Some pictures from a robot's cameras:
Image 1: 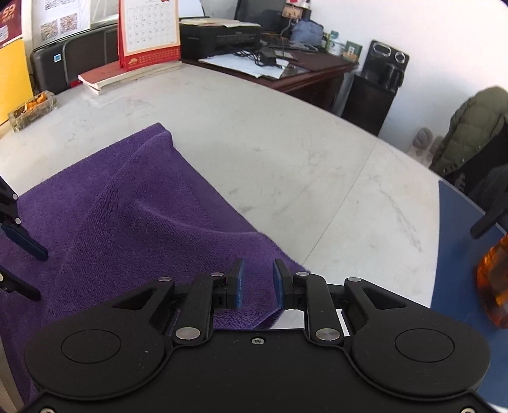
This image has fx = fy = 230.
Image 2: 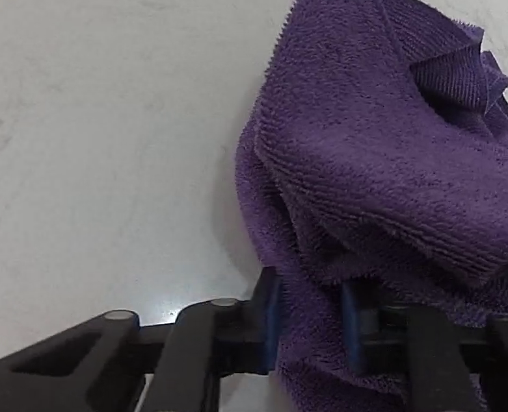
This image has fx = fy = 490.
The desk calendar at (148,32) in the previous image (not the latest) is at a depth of 0.439 m.
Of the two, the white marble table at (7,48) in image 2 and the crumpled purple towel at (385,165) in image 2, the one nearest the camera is the crumpled purple towel.
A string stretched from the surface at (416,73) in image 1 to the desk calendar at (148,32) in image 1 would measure 1.690 m.
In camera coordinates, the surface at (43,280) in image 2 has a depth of 0.157 m.
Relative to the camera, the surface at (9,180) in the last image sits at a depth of 0.167 m.
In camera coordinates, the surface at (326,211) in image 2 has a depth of 0.126 m.
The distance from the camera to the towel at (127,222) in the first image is 0.213 m.
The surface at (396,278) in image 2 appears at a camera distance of 0.131 m.
